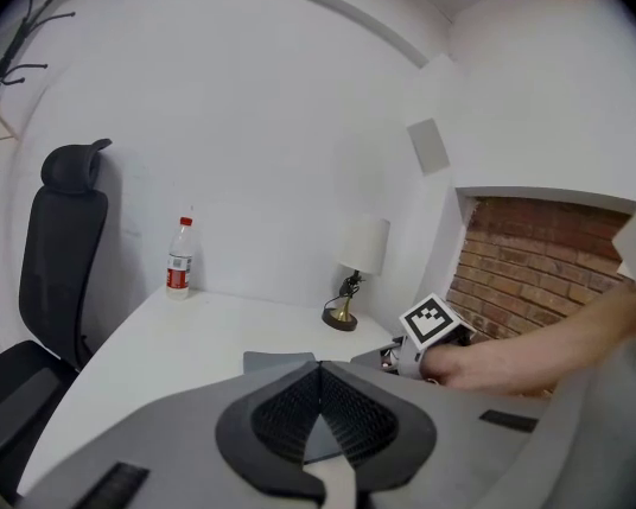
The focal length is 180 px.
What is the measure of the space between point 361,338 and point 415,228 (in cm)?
54.8

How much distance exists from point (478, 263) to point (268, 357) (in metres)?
0.866

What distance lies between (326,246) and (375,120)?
1.869 ft

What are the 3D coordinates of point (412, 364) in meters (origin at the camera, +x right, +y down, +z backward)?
(0.121, 0.139, -0.188)

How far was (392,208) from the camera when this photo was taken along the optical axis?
737 millimetres

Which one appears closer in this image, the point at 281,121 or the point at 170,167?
the point at 170,167

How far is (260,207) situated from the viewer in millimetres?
570

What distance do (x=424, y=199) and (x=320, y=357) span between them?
785 millimetres

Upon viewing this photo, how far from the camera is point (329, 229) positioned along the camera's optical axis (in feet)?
2.162

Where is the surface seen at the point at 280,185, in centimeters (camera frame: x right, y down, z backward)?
(-12.4, -23.1, -57.9)

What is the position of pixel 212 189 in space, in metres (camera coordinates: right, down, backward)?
(-0.330, -0.211, -0.511)

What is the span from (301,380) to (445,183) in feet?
2.910

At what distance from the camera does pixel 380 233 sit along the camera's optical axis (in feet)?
1.752

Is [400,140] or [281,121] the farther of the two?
[400,140]

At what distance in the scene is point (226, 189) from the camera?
0.525 meters

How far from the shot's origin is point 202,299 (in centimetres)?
48.4

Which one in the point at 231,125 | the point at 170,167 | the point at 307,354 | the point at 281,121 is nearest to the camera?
the point at 307,354

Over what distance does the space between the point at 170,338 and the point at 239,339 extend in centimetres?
15.1

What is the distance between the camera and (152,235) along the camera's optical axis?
459 millimetres

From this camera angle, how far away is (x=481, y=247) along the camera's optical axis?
2.056 ft

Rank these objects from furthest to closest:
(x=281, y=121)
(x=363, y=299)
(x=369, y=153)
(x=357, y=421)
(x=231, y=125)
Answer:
1. (x=363, y=299)
2. (x=369, y=153)
3. (x=281, y=121)
4. (x=231, y=125)
5. (x=357, y=421)

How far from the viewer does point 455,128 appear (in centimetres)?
60.2

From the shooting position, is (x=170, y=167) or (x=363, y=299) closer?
(x=170, y=167)
